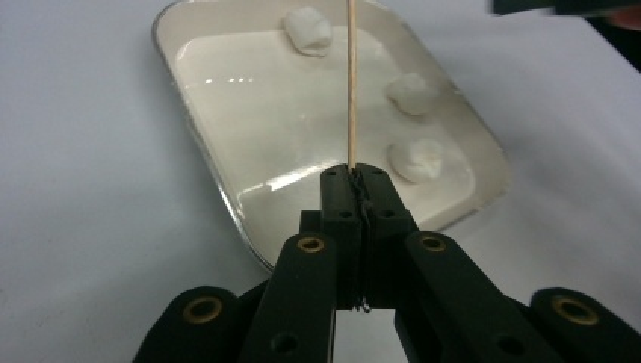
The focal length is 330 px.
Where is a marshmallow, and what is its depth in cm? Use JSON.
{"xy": [307, 26], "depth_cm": 19.0}
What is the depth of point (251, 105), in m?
0.16
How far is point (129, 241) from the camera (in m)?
0.12
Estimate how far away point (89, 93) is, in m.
0.14
